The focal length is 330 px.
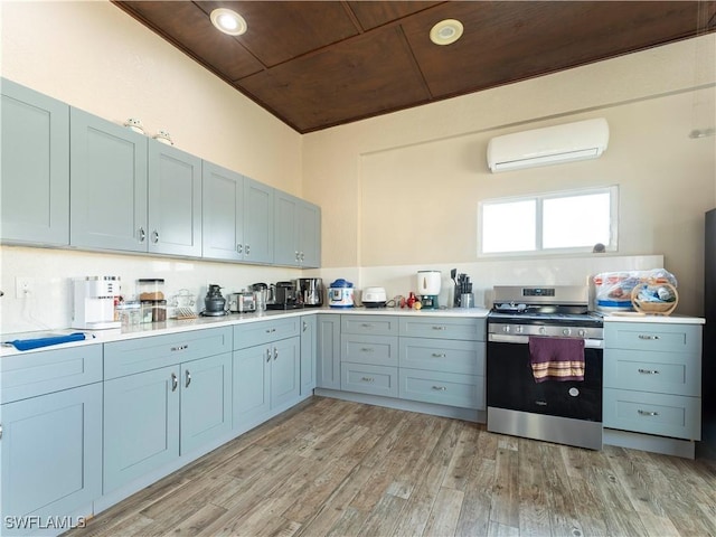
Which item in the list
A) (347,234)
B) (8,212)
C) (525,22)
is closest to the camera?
(8,212)

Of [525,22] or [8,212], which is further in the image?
[525,22]

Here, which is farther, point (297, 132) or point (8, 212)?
point (297, 132)

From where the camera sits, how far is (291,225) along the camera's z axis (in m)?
3.49

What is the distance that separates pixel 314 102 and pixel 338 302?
2.13 metres

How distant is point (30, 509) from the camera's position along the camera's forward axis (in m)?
1.33

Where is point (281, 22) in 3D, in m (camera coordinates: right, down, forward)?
(-0.56, -1.79, 2.37)

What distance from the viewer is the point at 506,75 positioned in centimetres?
300

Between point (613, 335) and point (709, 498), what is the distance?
0.93 m

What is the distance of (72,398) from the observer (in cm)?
146

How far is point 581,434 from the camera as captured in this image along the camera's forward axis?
2.23 meters

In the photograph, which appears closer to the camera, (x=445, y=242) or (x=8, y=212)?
(x=8, y=212)

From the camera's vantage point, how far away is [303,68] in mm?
2883

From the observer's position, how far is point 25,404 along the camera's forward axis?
132 cm

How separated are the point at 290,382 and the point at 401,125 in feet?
9.42

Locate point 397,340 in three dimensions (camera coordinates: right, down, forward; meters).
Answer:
(0.36, 0.65, 2.91)

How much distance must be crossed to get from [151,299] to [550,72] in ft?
12.5

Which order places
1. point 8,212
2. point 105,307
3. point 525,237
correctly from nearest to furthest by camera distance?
point 8,212 → point 105,307 → point 525,237

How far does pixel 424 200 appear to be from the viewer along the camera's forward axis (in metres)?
3.52

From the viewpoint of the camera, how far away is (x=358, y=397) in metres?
3.14

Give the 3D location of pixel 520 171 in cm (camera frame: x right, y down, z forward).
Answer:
(156, -92, 311)

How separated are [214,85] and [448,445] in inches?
141

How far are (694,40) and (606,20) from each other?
82cm
